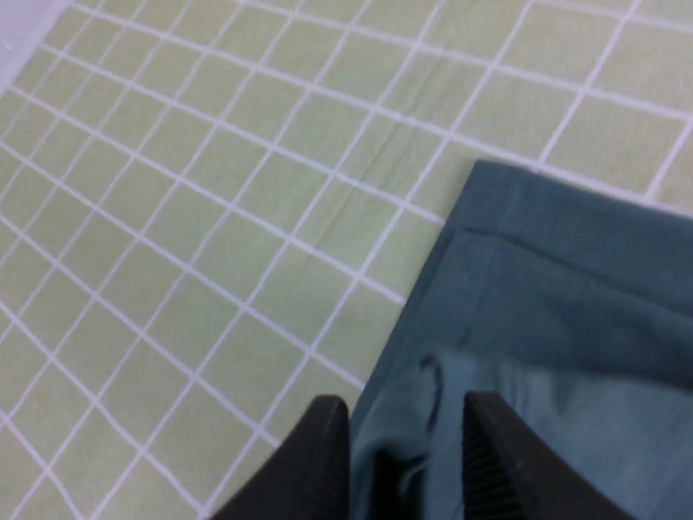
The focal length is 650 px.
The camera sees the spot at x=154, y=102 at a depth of 48.1 cm.
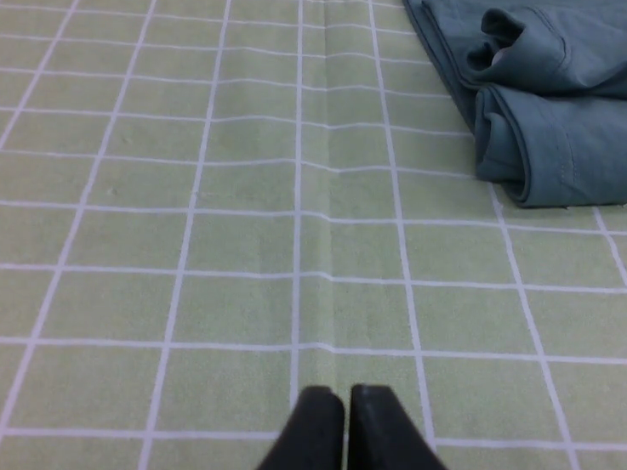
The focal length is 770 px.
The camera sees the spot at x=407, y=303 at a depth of 31.6 cm.
